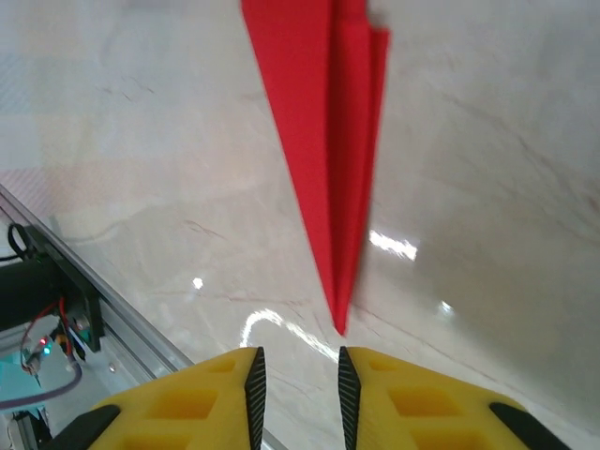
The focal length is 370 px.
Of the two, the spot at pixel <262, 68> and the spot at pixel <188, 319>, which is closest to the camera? spot at pixel <262, 68>
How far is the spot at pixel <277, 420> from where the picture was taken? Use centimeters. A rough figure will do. 18
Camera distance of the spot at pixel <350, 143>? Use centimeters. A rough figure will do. 11
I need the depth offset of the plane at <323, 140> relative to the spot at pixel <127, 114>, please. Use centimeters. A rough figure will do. -9
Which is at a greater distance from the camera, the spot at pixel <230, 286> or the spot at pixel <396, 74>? spot at pixel <230, 286>
